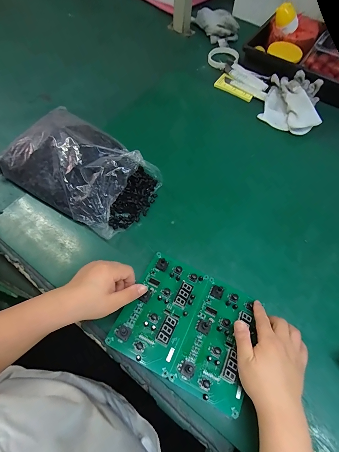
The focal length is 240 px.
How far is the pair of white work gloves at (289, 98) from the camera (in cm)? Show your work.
Endpoints: (256, 116), (320, 117)
True span ≈ 15.6 cm
Span in pixels = √((320 - 256)² + (117 - 116)²) = 64 px
Depth = focal length · true span / span in pixels = 240 · 15.6 / 64 = 58.5 cm
